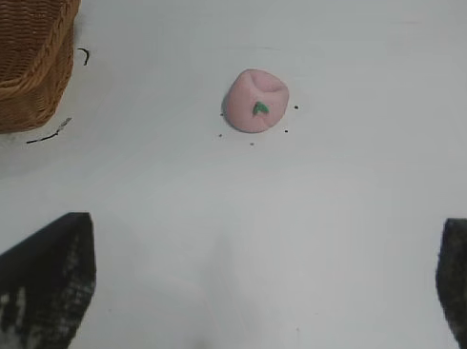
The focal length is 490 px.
1. If the photo were rotated 180 degrees, which side would the basket located at x=15, y=22 end up on, right or left?
(A) left (B) right
(B) right
2. Want the basket located at x=15, y=22 closer to the image centre? Push it from which side, right or left?
(A) left (B) right
(A) left
